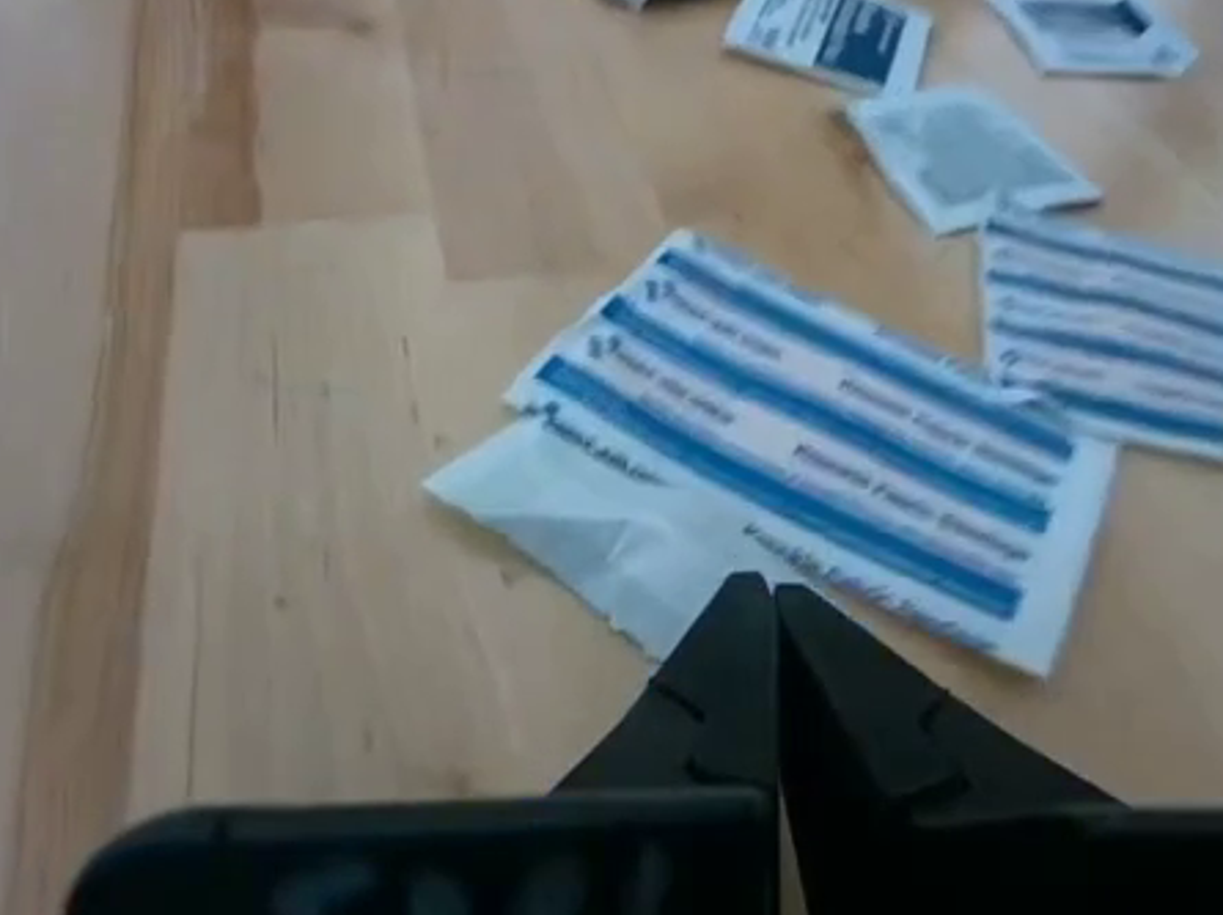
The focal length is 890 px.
Depth from the camera, the blue-striped knuckle bandage packet at column 922, row 487 as reference: is the small white packet at column 812, row 26 farther or closer? Answer: Farther
Relative to where the blue-striped knuckle bandage packet at column 922, row 487 is in the frame, is the small white packet at column 812, row 26 up or down? Answer: Up
Horizontally speaking, does the blue-striped knuckle bandage packet at column 922, row 487 need to move left or right to be in the middle of the image? Answer: Left
Tell me which way the small white packet at column 812, row 26 should move sideways to be centred in the frame. Answer: Left
